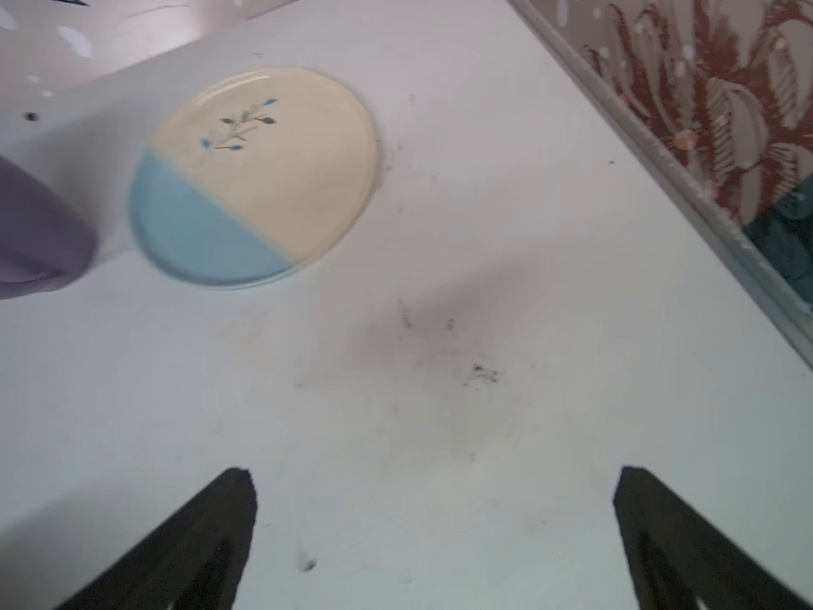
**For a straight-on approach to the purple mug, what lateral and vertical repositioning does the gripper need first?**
left by 278 millimetres; up by 3 millimetres

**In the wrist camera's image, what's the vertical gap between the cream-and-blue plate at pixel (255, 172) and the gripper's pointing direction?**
up by 22 millimetres

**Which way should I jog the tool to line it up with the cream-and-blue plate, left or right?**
left

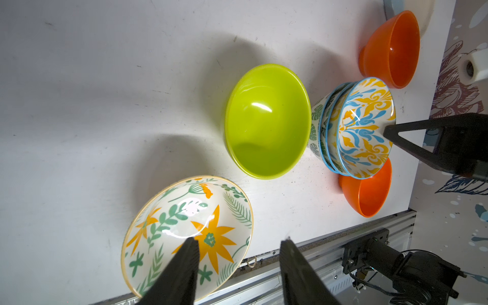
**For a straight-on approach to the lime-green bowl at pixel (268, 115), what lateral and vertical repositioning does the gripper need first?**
right by 35 millimetres; up by 26 millimetres

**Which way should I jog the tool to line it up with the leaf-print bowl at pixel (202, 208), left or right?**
left

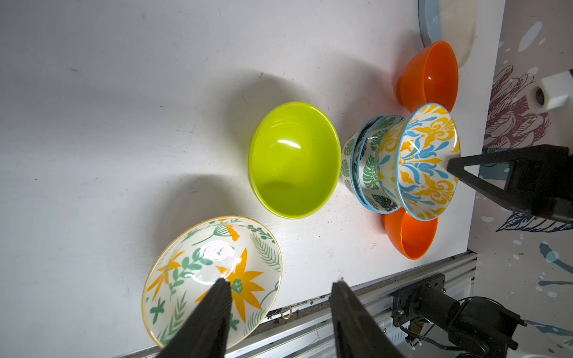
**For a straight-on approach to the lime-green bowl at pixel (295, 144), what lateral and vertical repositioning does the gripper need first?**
right by 15 millimetres; up by 9 millimetres

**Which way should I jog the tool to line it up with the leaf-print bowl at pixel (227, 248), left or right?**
left

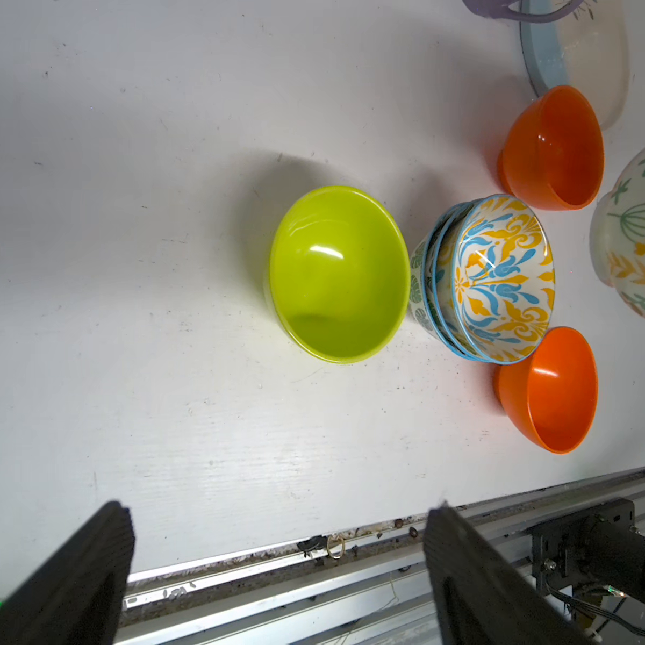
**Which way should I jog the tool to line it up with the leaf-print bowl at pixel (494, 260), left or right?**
right

